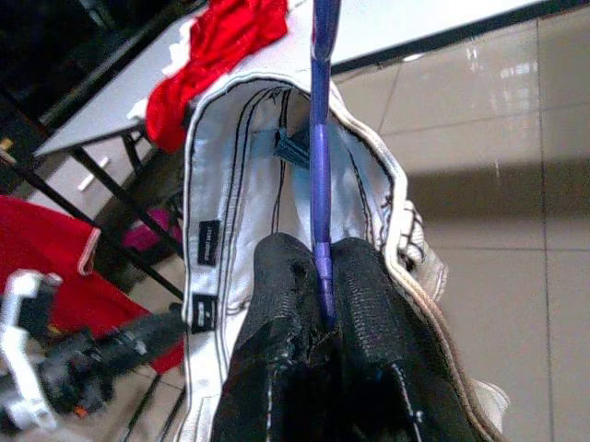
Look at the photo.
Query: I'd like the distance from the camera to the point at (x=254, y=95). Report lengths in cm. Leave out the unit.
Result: 13.4
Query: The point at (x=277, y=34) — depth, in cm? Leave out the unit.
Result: 59.4
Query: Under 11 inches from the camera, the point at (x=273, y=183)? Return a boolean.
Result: True
